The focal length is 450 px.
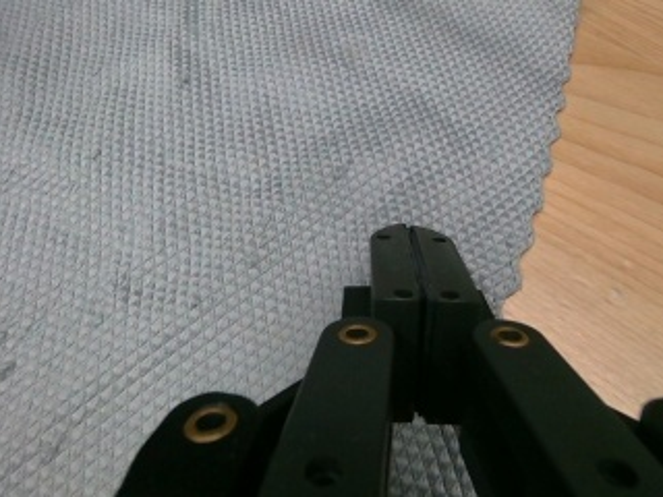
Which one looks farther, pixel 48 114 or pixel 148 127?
pixel 48 114

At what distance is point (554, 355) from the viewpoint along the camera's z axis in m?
0.063

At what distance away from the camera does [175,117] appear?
132 millimetres

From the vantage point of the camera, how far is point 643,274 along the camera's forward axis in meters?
0.109

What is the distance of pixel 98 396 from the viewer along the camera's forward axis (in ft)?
0.296

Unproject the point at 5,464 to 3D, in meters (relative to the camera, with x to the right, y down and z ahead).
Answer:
(-0.059, 0.039, 0.086)

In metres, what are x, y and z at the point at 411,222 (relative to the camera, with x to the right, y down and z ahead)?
(0.018, -0.006, 0.102)

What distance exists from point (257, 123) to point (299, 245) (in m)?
0.046

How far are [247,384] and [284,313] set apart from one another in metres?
0.015

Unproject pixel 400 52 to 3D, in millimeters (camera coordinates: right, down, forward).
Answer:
(24, -67, 152)

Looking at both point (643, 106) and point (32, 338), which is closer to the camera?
point (32, 338)

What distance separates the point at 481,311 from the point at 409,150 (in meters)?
0.055

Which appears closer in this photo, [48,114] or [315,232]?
[315,232]

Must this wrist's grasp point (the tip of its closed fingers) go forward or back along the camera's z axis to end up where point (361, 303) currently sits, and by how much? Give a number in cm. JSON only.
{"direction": "back", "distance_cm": 2.6}

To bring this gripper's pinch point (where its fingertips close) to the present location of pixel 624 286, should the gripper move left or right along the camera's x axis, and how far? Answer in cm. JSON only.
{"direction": "right", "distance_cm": 5.6}

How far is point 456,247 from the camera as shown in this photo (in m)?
0.090

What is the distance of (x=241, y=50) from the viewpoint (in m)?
0.156

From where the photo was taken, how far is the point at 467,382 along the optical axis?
0.072 metres

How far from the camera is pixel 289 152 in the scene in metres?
0.120

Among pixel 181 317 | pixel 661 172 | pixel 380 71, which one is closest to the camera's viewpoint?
pixel 181 317

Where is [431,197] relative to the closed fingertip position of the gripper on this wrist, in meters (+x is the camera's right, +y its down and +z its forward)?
(0.005, -0.018, -0.006)

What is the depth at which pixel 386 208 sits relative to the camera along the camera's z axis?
0.104m

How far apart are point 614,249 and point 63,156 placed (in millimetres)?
148

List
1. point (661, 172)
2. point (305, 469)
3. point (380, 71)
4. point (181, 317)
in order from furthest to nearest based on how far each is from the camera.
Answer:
point (380, 71)
point (661, 172)
point (181, 317)
point (305, 469)

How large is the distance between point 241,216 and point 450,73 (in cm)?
8.3

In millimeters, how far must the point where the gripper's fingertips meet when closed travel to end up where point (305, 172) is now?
36
